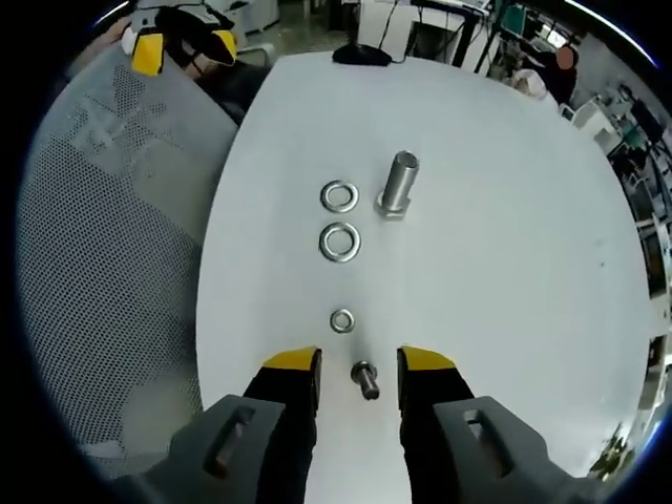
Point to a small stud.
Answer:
[365, 377]

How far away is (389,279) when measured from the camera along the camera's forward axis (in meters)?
0.183

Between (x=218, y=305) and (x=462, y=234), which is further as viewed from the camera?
(x=462, y=234)

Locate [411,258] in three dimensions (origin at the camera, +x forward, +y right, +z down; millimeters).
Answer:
(190, 56, 7)

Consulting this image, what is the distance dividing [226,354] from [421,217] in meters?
0.220

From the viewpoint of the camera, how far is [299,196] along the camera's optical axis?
0.686 feet

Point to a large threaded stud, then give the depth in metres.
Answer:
(397,184), 0.160 metres

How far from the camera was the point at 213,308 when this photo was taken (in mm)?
173

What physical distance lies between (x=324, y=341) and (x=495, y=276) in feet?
0.564

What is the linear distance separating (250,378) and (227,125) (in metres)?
0.304

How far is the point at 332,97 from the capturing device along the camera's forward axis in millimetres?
268

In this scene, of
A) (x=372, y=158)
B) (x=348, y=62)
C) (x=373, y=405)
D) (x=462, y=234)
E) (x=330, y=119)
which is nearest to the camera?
(x=373, y=405)

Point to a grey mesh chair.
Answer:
(104, 263)

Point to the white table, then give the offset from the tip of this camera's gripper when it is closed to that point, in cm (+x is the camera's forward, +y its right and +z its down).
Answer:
(503, 263), offset (6.2, 15.0, -4.3)

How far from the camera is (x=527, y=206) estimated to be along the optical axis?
0.709ft

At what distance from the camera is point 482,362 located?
158 millimetres

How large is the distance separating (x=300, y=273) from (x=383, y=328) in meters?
0.082

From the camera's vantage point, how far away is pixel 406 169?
0.464 feet

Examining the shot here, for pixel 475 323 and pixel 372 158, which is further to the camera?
pixel 372 158

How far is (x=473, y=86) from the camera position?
1.030 ft

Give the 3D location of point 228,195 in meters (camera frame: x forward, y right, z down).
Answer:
(0.211, -0.129, -0.060)

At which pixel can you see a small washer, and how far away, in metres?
(342, 320), 0.172 metres
